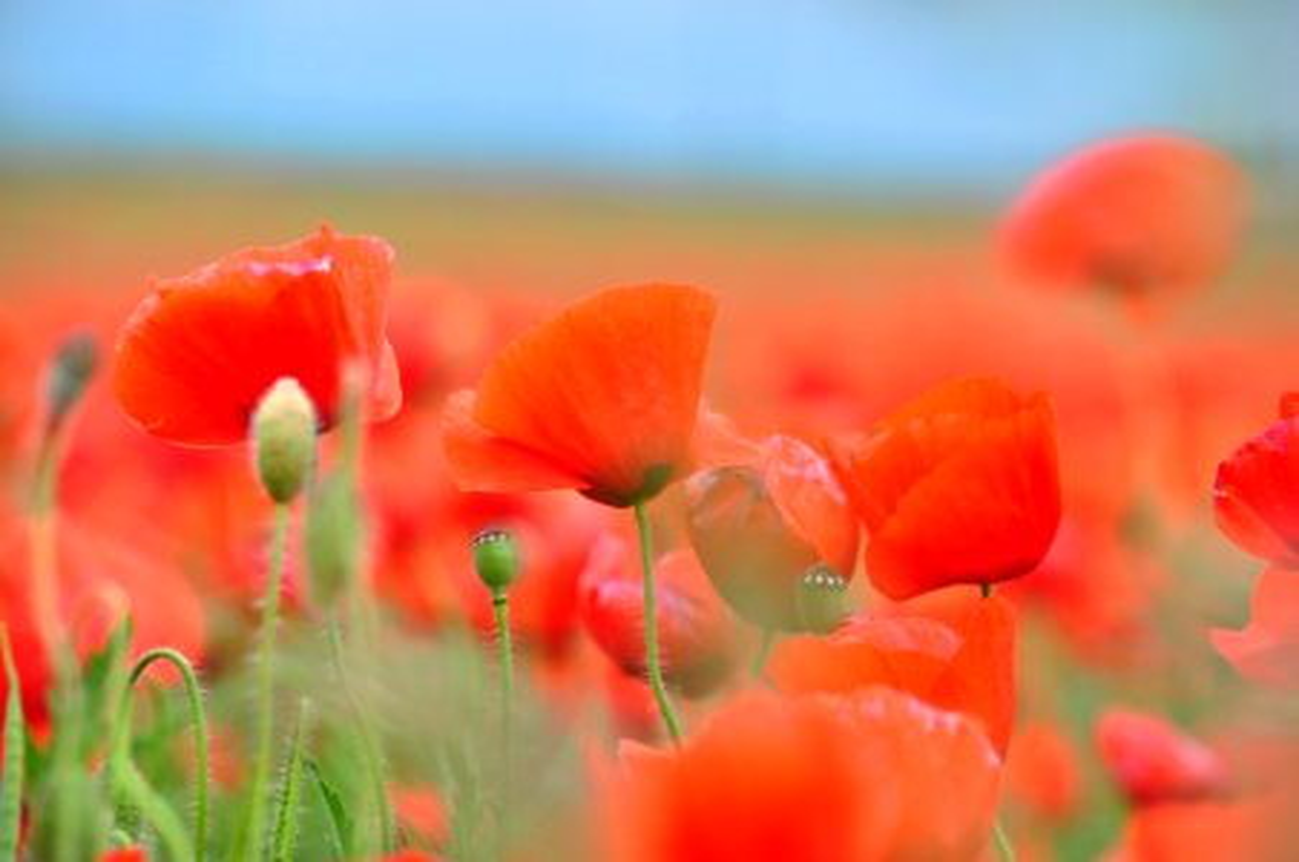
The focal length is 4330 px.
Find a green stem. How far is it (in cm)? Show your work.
Location: (504, 702)
Endpoints: (504, 590), (504, 840)
Size in pixels = 840 - 590 = 250 px
Physical size ≈ 4.6 cm
Distance = focal length × physical size / size in pixels = 4330 × 4.6 / 250 = 79.7 cm
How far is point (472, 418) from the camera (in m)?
0.85
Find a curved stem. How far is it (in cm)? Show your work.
Location: (653, 627)
Endpoints: (639, 504), (673, 742)
Size in pixels = √((673 - 639)² + (742 - 504)²) = 240 px
Physical size ≈ 4.5 cm
Distance = focal length × physical size / size in pixels = 4330 × 4.5 / 240 = 81.2 cm
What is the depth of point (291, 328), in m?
0.84
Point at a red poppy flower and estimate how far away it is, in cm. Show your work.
Location: (257, 337)
Endpoints: (113, 389), (386, 291)
Size in pixels = √((386 - 113)² + (389 - 291)²) = 290 px
Physical size ≈ 5.7 cm
Distance = focal length × physical size / size in pixels = 4330 × 5.7 / 290 = 85.1 cm
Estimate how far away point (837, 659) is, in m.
0.78
